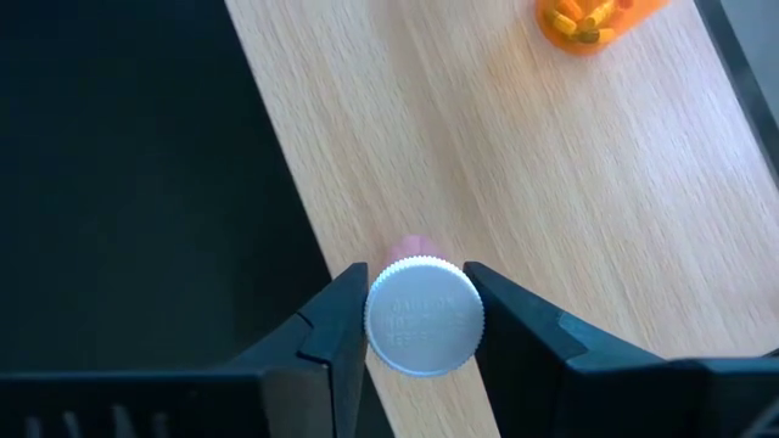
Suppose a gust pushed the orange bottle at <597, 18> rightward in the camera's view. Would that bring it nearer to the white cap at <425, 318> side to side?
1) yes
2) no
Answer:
2
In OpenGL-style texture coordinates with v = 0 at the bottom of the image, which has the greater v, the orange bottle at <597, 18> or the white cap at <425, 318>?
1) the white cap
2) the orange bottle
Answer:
2
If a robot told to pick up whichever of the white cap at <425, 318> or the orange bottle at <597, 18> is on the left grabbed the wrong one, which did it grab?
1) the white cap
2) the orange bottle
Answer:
2
